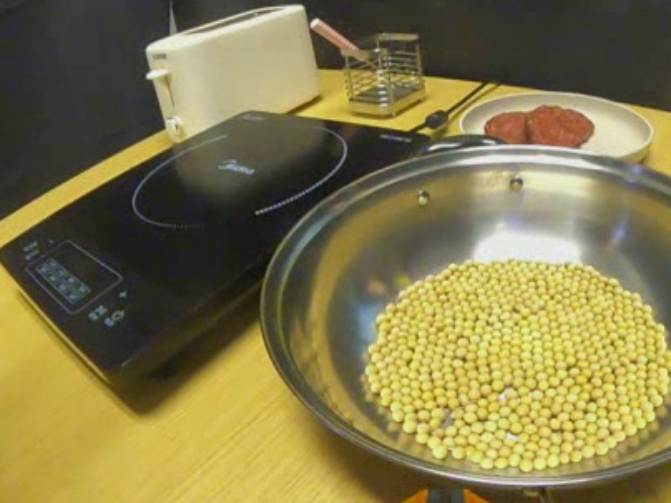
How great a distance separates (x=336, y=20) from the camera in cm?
89.5

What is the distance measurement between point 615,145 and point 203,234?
1.440ft

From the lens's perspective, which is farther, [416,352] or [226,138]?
[226,138]

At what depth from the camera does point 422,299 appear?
33.0 cm

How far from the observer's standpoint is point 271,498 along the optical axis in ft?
0.794

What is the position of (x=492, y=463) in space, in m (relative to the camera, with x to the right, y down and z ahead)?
(0.070, 0.113, 0.223)

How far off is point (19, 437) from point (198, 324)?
0.171 meters

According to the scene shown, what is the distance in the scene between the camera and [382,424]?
0.831 feet

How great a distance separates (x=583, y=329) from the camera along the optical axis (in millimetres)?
279

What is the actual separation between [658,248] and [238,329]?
0.932 ft

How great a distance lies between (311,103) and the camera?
776 millimetres

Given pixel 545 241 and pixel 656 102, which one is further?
pixel 656 102

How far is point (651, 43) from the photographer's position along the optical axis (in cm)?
57.1

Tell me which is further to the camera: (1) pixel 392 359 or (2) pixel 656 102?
(2) pixel 656 102

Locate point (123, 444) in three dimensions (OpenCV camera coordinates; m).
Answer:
(-0.134, 0.127, 0.288)

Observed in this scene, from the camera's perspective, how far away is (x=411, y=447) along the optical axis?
0.786ft

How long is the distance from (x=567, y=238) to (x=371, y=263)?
0.136m
